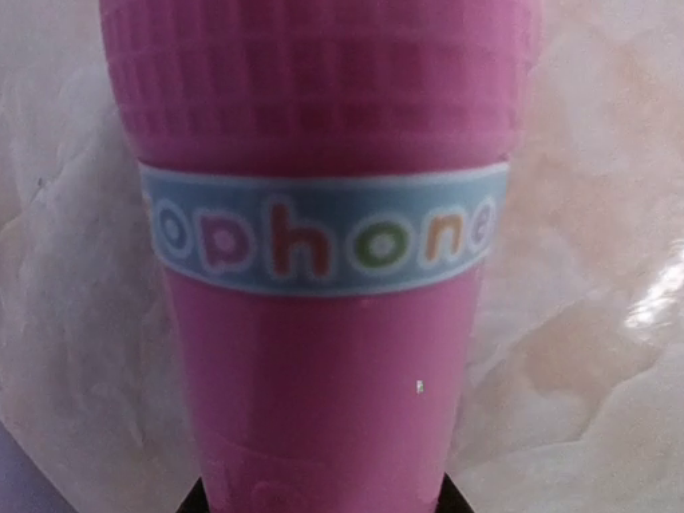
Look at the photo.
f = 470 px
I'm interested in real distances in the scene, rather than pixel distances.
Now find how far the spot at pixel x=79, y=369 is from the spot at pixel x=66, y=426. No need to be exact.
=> Roughly 3 cm.
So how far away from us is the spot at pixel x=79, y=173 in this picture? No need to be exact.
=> Roughly 13 cm.
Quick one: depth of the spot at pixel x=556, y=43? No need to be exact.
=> Roughly 9 cm.
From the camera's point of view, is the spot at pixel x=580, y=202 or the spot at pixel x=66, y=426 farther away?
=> The spot at pixel x=66, y=426.
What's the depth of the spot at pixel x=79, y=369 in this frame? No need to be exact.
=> Roughly 14 cm.
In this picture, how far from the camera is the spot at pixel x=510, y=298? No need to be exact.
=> Roughly 10 cm.
